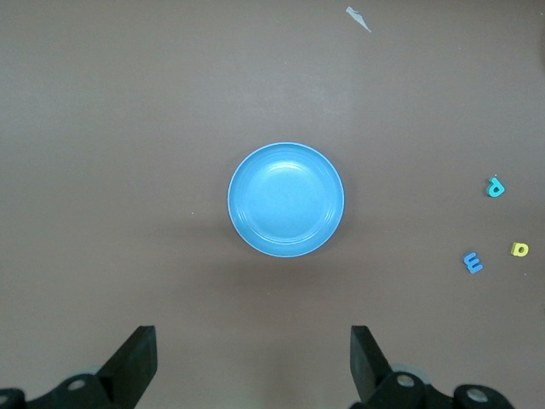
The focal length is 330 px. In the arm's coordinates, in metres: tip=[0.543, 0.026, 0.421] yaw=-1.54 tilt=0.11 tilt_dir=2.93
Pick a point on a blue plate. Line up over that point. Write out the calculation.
Blue plate: at (286, 199)
Spot straight below the gripper: (275, 197)
Error right in the picture ≈ 0.019 m
Error up in the picture ≈ -0.005 m
Picture right, in the arm's axes = (cos(yaw), sin(yaw)) = (cos(-1.54), sin(-1.54)) = (0.031, -1.000)
Picture up, in the arm's axes = (-sin(yaw), cos(yaw)) = (1.000, 0.031)
Move = error right * picture right + error up * picture up = 0.019 * (0.031, -1.000) + (-0.005) * (1.000, 0.031) = (-0.004, -0.019) m
Target = tip + move = (0.543, 0.026) + (-0.004, -0.019) = (0.539, 0.007) m
Distance to move = sqrt((-0.004)^2 + (-0.019)^2) = 0.019 m
Already lined up (within 0.02 m)? 0.019 < 0.02, so yes
